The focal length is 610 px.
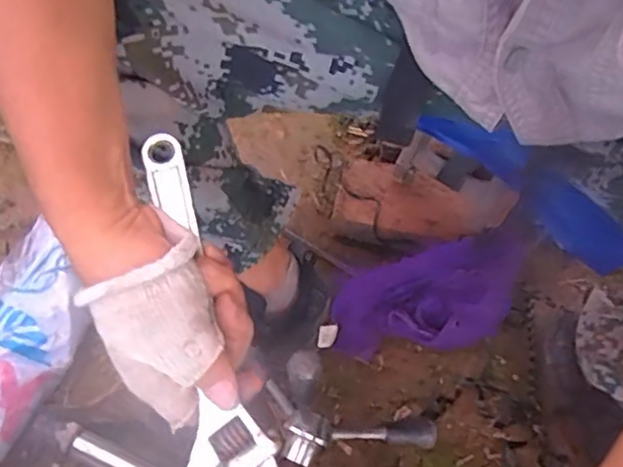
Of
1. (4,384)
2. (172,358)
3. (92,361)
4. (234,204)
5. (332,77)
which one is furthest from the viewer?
(92,361)

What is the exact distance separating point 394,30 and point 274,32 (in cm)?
8.9

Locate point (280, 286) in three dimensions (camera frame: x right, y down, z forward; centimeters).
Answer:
(-3.5, 5.9, 68.0)

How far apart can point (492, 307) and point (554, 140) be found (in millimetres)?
333

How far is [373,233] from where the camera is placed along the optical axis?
0.791 metres

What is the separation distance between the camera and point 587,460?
0.645 metres

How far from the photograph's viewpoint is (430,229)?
30.95 inches

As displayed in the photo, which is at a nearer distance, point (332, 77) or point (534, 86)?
point (534, 86)

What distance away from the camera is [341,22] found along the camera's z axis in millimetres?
450

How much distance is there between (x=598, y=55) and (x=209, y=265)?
23.0 cm

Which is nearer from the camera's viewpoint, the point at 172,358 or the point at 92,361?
the point at 172,358

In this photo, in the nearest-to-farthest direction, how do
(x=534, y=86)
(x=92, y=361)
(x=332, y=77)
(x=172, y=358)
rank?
(x=172, y=358) < (x=534, y=86) < (x=332, y=77) < (x=92, y=361)

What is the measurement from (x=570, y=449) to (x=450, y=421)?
126 millimetres

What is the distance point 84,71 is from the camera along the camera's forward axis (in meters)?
0.330

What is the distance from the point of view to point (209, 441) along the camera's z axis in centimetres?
35.1

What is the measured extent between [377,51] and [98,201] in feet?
0.797

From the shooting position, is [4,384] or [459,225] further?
[459,225]

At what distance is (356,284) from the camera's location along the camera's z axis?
736 millimetres

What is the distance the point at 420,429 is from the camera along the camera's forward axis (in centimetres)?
55.2

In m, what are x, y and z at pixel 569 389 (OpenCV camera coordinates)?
(0.286, 0.174, 0.688)

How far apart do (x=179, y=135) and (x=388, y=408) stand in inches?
15.59

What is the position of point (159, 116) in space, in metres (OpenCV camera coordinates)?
(-0.123, -0.095, 0.490)

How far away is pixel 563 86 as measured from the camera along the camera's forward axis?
0.354m
